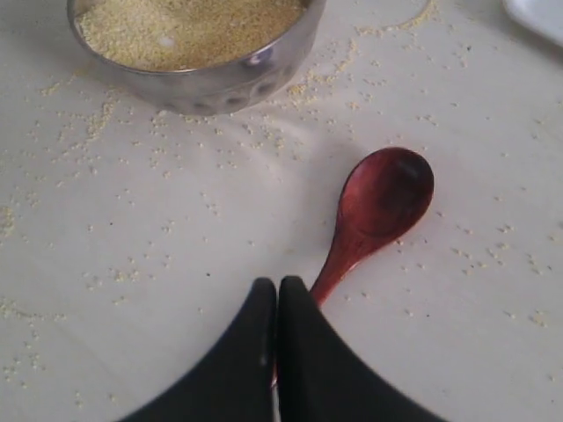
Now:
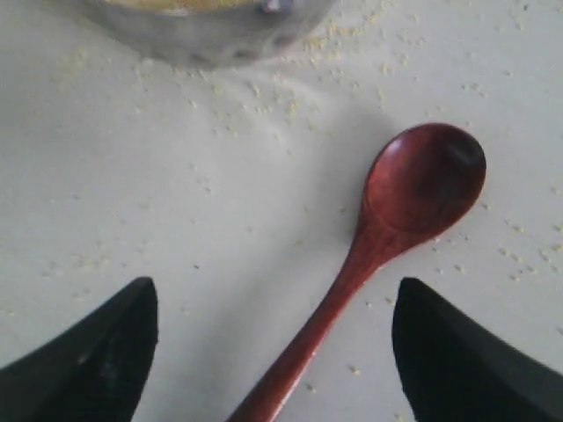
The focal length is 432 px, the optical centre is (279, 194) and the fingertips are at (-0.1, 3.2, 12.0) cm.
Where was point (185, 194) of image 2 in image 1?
[197, 217]
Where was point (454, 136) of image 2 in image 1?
[407, 158]
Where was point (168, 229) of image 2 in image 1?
[185, 246]
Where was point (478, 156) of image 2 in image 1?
[427, 173]
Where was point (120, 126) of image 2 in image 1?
[142, 165]
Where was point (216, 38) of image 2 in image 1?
[212, 88]
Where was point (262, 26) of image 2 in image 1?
[247, 77]
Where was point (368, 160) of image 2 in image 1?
[341, 181]
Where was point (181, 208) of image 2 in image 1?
[194, 228]
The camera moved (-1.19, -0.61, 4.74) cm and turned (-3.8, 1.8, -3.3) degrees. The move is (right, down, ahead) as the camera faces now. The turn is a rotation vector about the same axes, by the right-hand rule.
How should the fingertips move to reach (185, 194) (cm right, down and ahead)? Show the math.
In image 1: (197, 217)
Lens distortion: small
Without the rotation = (197, 217) rotated by (3.8, -1.8, 3.3) degrees = (183, 183)
Parallax in y = 183 - 194 = -11 px
Pixels from centre = 183 - 194 = -11 px
Depth = (focal length * move down - pixels from centre * move ahead) / parallax = (432 * (-0.61) - (-11) * 4.74) / (-11) = (-263.52 - (-52.14)) / (-11) = -211.38 / (-11) = 19.2 cm
Right of the camera = (x - centre x) * depth / focal length = (185 - 279) * 19.2 / 432 = -4.2 cm
Down from the camera = (y - centre y) * depth / focal length = (194 - 194) * 19.2 / 432 = 0.0 cm
From the fingertips = (right, down, depth) - fingertips = (-4.2, 0.0, 19.2) - (-0.1, 3.2, 12.0) = (-4.1, -3.2, 7.2) cm
Between the fingers? no
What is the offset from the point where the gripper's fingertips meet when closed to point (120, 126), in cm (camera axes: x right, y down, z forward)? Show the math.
In image 1: (142, 165)
Lens distortion: small
Without the rotation = (142, 165) rotated by (3.8, -1.8, 3.3) degrees = (129, 127)
Parallax in x = 129 - 120 = 9 px, too small to triangulate
Estimated depth ≈ 22.0 cm
Right of the camera = (x - centre x) * depth / focal length = (120 - 279) * 22.0 / 432 = -8.1 cm
Down from the camera = (y - centre y) * depth / focal length = (126 - 194) * 22.0 / 432 = -3.5 cm
From the fingertips = (right, down, depth) - fingertips = (-8.1, -3.5, 22.0) - (-0.1, 3.2, 12.0) = (-8.0, -6.7, 10.0) cm
Between the fingers? no
